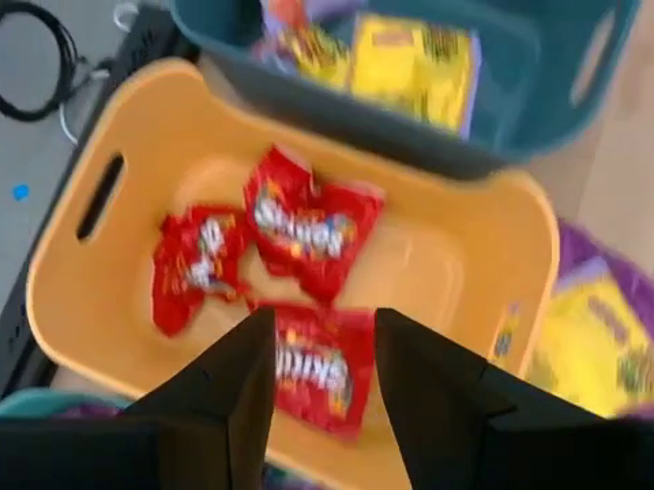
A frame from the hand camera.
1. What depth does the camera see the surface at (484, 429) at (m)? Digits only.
0.062
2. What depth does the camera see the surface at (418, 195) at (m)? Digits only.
0.231
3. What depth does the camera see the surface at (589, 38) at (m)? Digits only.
0.226
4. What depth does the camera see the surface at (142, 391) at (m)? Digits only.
0.170
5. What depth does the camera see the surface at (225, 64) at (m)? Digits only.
0.205
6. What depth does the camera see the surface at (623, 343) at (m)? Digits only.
0.230
